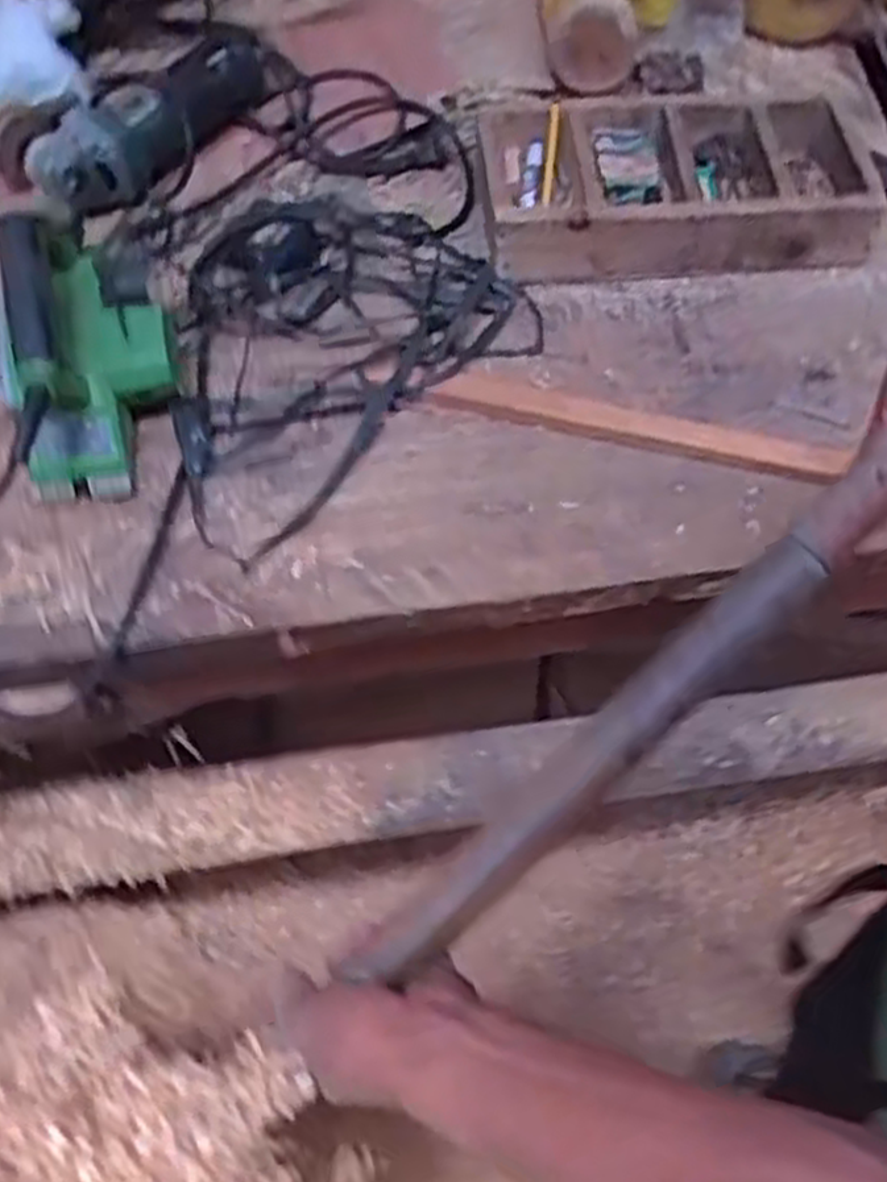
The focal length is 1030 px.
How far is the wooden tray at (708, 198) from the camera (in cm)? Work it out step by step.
Endpoints: (483, 193), (879, 178)
True size ≈ 40.0 cm
Size in the image = √((879 - 483)² + (193 - 178)²) = 396 px
Depth = focal length × true size / size in the image = 1030 × 40.0 / 396 = 104.0 cm
